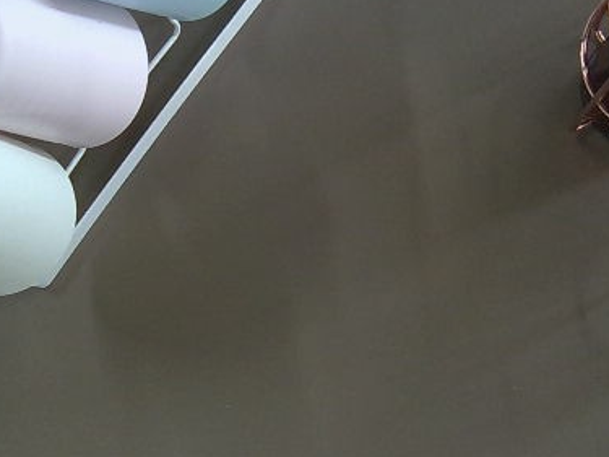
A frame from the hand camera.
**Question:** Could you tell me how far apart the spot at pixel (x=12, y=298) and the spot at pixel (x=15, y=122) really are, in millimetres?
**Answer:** Roughly 164 millimetres

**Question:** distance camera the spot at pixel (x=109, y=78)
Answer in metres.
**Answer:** Roughly 0.338 metres

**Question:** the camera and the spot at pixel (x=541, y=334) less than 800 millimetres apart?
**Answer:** Yes

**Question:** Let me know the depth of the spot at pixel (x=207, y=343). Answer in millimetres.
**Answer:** Roughly 429 millimetres

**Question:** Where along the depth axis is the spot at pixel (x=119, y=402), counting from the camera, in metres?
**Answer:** Roughly 0.431 metres

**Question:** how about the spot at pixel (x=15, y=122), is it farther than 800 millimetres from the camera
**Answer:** No

